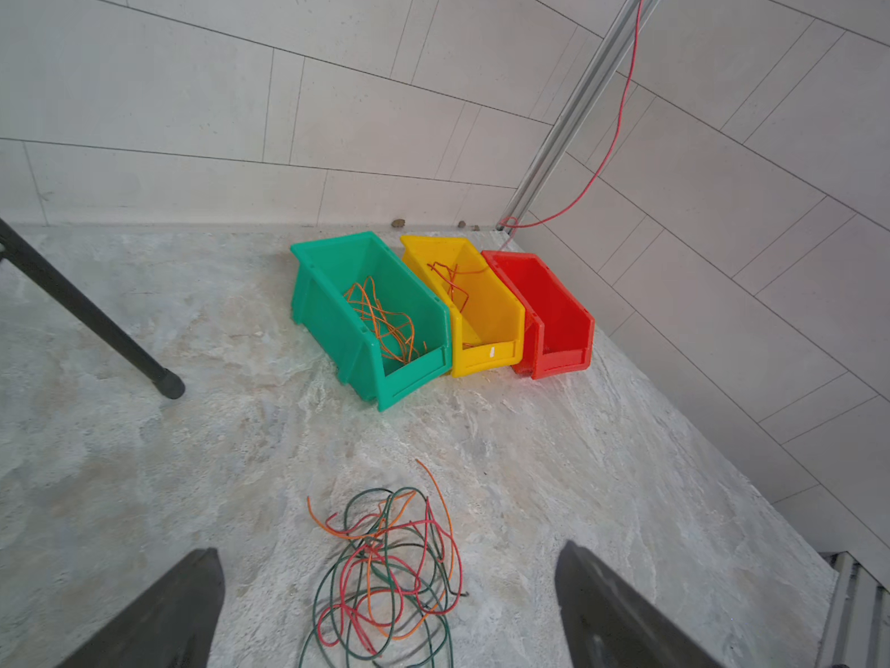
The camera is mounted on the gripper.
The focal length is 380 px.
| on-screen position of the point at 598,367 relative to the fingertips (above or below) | Above. |
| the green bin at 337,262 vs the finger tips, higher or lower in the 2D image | Higher. |
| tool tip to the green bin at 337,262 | 381 mm. |
